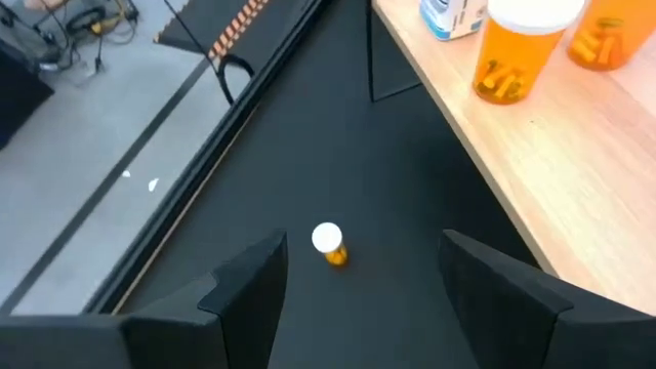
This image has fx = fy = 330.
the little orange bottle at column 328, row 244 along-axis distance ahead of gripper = 16.2 centimetres
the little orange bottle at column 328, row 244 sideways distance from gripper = left 1.3 centimetres
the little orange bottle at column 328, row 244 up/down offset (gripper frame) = down 9.2 centimetres
